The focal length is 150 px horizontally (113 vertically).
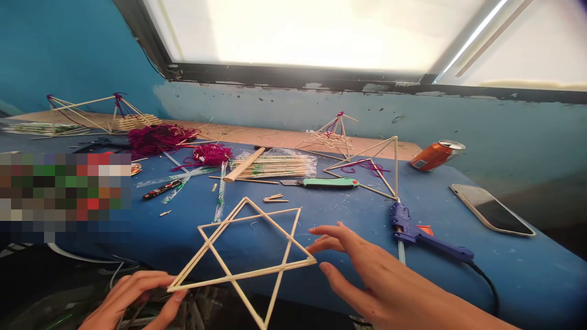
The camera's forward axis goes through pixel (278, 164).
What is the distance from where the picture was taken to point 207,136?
0.585 m

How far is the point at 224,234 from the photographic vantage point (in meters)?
0.269

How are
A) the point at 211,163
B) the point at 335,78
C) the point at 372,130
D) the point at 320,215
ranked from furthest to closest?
the point at 372,130 > the point at 335,78 > the point at 211,163 > the point at 320,215

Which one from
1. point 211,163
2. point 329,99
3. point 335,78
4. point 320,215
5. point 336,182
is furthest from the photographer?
point 329,99

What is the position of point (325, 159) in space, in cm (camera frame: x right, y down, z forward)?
(15.5, -2.2, 47.9)

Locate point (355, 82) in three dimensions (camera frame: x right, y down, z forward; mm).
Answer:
(275, -391, 520)

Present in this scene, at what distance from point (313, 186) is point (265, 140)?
321 mm

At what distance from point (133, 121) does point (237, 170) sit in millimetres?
559

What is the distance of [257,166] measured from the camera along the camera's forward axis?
0.412m

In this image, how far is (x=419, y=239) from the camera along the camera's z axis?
257 mm

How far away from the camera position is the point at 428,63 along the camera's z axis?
1.451ft

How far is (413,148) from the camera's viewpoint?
1.925 feet

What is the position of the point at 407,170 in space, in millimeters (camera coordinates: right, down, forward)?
(400, 21, 451)

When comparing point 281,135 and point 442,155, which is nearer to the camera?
point 442,155

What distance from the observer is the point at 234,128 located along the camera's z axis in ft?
2.204

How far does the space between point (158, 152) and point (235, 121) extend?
0.374 meters

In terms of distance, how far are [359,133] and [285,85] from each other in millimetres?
432

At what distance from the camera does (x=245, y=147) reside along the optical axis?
0.515m

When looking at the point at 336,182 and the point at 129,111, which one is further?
the point at 129,111

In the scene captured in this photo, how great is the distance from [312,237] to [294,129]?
0.594 m

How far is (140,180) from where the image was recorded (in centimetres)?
37.3

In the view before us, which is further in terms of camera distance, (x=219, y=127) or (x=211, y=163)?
(x=219, y=127)

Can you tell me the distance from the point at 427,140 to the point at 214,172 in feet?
3.017
